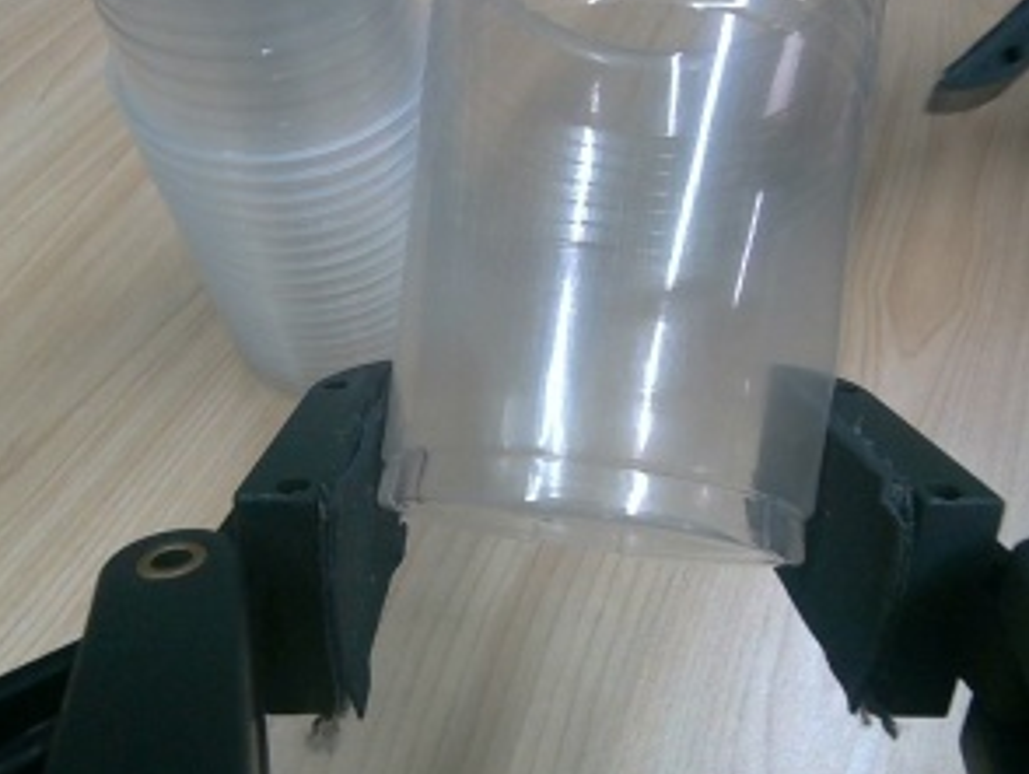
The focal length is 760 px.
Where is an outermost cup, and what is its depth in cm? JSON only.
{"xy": [649, 106], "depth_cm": 7.7}
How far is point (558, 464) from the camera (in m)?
0.08
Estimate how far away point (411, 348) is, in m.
0.09
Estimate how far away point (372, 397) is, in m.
0.10
